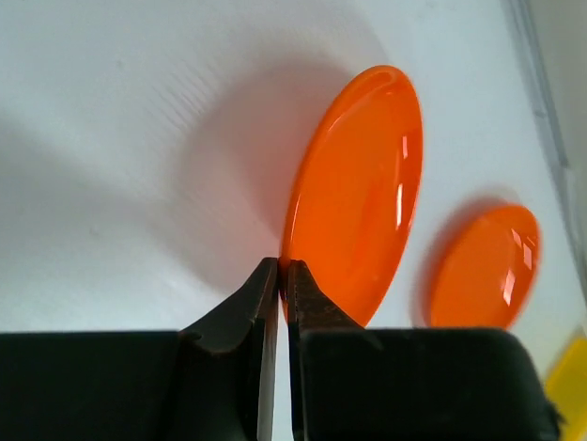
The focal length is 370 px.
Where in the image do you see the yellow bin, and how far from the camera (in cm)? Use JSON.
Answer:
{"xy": [573, 391], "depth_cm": 47.2}

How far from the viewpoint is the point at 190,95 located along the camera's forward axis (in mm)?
187

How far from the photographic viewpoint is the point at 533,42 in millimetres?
301

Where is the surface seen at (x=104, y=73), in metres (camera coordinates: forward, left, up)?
(0.166, 0.085, 0.066)

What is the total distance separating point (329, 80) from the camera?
0.733 ft

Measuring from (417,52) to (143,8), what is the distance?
176mm

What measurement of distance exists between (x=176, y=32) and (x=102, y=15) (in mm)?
31

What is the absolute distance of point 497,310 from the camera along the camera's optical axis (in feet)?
1.22

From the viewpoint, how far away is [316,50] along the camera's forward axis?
0.21m

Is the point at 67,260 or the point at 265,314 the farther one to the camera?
the point at 67,260

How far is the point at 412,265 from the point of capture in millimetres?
306

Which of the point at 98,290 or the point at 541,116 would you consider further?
the point at 541,116

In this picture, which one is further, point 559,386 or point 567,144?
point 559,386

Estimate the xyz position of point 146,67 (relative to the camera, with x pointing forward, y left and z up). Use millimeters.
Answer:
(174, 69, 72)

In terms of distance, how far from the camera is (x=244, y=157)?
20.9 cm

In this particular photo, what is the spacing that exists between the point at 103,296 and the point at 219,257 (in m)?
0.06

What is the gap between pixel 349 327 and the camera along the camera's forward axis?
0.262 feet

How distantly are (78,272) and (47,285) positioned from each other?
0.01 m
